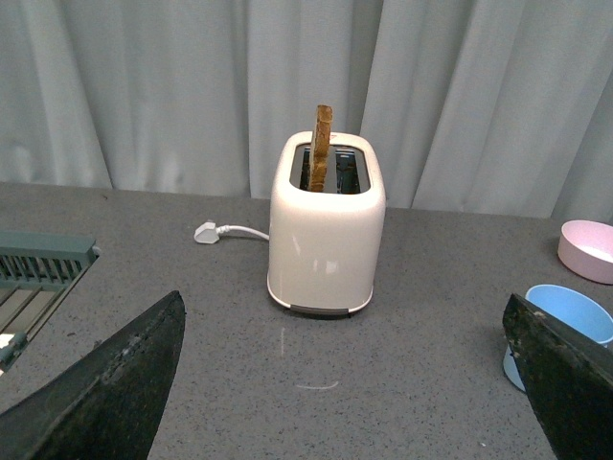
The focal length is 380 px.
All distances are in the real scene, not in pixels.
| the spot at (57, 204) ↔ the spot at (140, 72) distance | 28.5 centimetres |
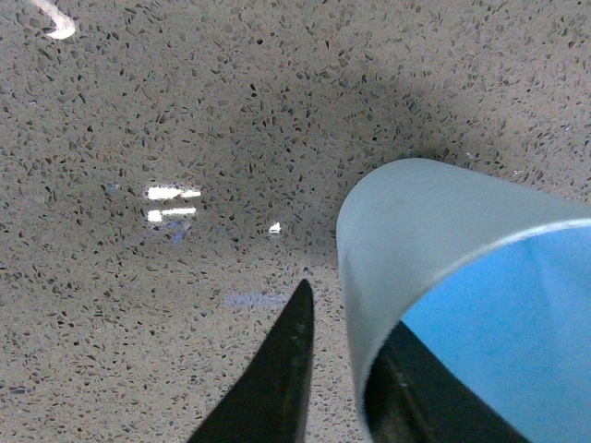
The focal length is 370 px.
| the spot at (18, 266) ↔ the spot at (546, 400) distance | 18.5 centimetres |
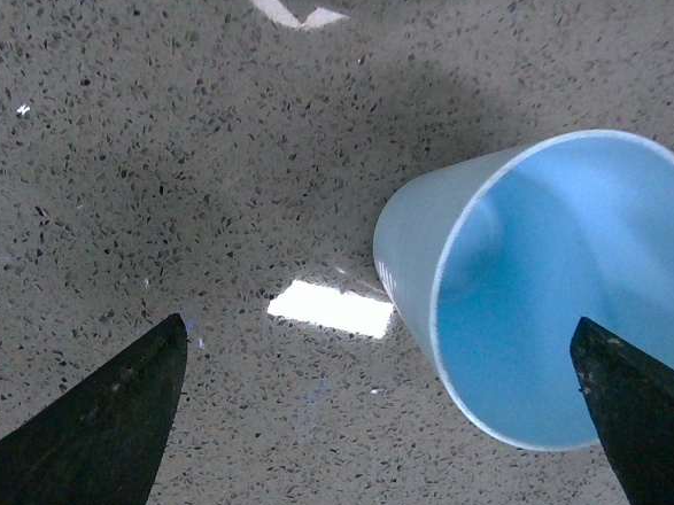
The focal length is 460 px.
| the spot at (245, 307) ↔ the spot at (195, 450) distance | 6.1 centimetres |
